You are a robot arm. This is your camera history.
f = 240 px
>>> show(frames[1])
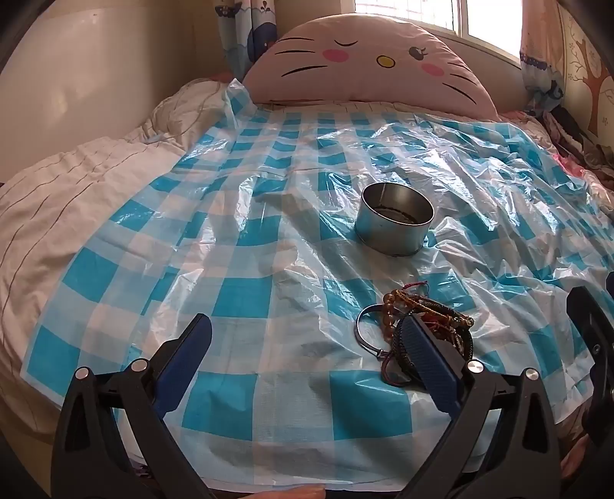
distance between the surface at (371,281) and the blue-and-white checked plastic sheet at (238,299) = 14.0 cm
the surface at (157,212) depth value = 29.4 cm
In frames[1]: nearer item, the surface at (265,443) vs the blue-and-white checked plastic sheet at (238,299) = the surface at (265,443)
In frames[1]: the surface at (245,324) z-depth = 20.5 cm
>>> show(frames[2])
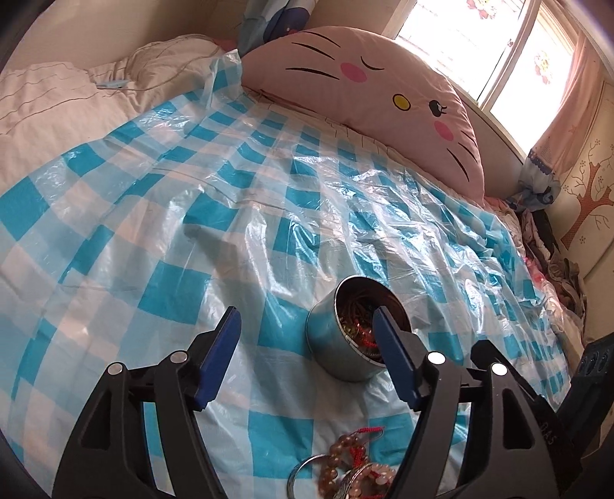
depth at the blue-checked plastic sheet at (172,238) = 21.5 cm
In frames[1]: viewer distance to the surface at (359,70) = 69.5 cm
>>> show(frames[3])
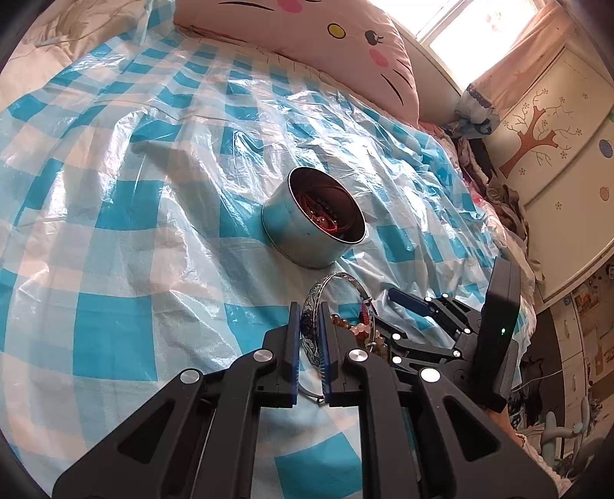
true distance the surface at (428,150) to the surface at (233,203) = 78.7 cm
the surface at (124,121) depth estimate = 17.6 cm
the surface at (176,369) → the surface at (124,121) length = 25.6 cm
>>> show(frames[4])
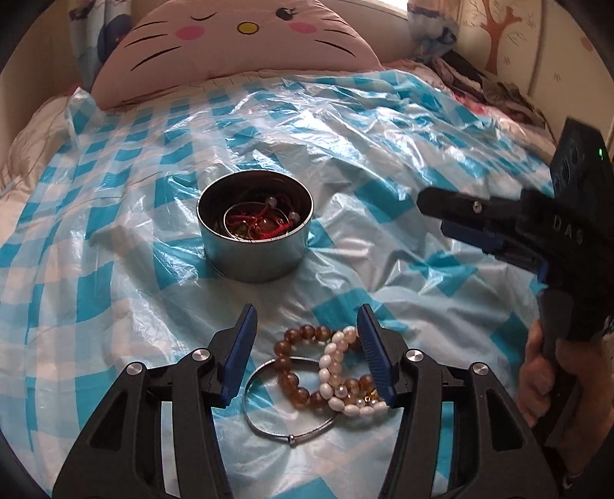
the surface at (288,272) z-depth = 19.9 cm
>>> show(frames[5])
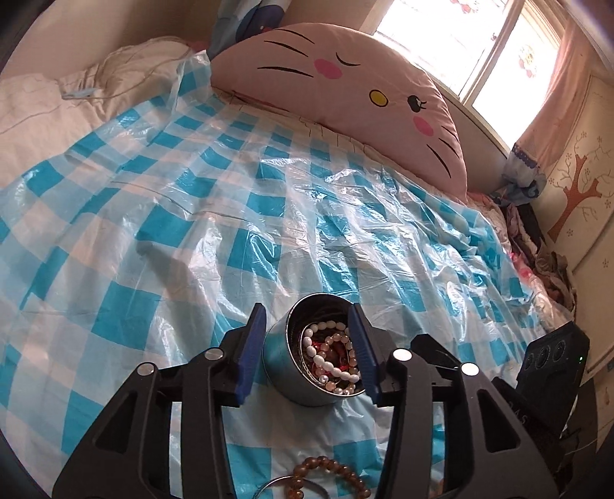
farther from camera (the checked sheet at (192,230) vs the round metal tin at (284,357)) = the checked sheet
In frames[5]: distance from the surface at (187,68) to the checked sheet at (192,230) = 46.4 cm
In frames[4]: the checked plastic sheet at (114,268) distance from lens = 17.4 cm
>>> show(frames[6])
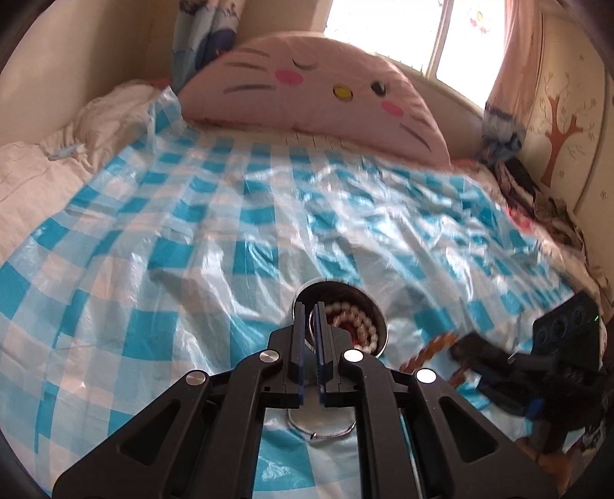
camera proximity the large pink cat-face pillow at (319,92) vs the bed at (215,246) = the bed
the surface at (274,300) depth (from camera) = 25.1 cm
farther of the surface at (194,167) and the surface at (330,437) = the surface at (194,167)
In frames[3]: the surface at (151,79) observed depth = 24.8 cm
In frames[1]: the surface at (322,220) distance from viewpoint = 30.2 cm
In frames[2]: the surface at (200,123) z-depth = 40.1 cm
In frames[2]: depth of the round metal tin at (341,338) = 17.6 cm
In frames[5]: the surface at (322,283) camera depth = 27.7 cm
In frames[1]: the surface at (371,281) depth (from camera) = 24.5 cm
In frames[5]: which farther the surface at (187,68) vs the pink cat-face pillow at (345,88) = the pink cat-face pillow at (345,88)
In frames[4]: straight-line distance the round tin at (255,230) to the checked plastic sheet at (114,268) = 14.8 cm
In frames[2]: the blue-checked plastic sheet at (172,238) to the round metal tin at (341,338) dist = 18.7 cm
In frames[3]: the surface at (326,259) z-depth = 22.5 cm
